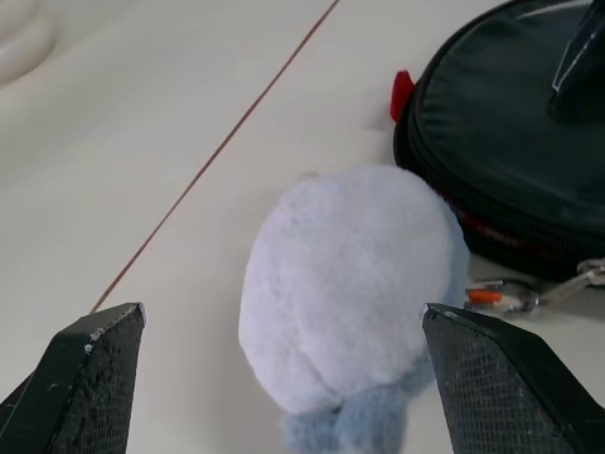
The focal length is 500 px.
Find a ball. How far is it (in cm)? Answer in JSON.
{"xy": [348, 294], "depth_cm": 14.3}
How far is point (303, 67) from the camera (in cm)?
29.2
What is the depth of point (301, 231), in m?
0.159
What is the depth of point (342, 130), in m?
0.247
